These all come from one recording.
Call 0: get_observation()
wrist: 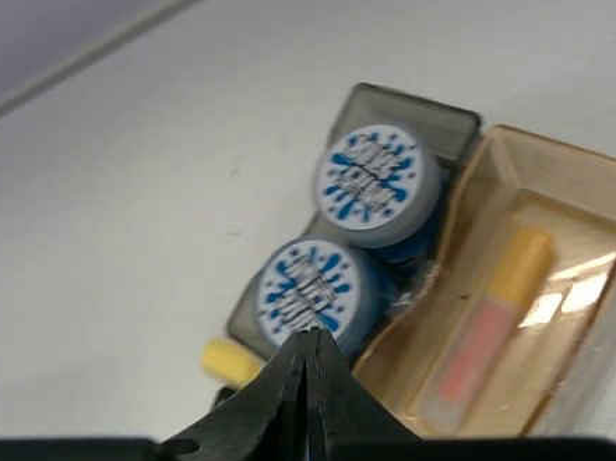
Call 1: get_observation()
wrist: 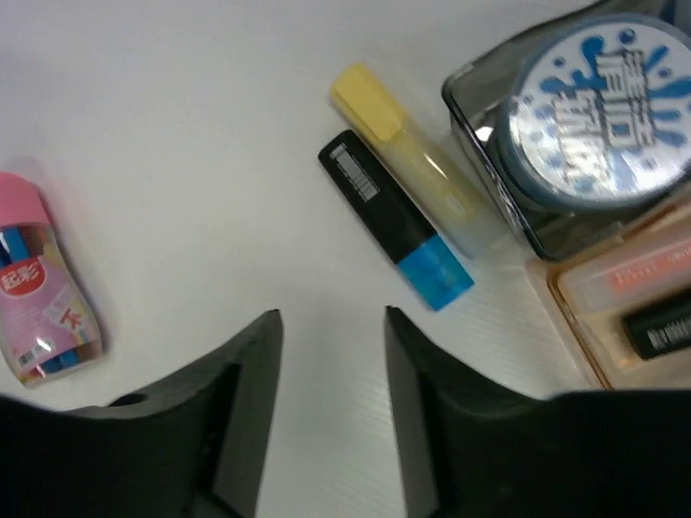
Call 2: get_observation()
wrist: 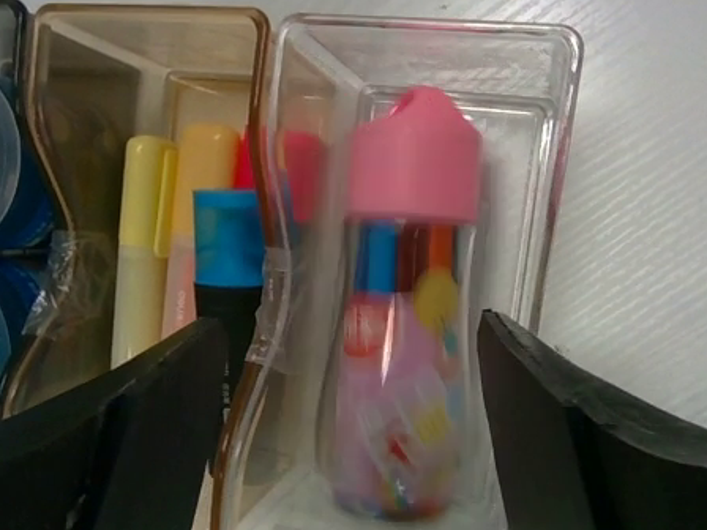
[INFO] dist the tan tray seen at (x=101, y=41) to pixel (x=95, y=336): 103 millimeters
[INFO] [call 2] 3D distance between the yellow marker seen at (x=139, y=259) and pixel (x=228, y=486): 93 millimeters
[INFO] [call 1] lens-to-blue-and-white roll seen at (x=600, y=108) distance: 140 millimeters
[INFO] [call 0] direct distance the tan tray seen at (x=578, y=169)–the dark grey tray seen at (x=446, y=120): 66 millimeters
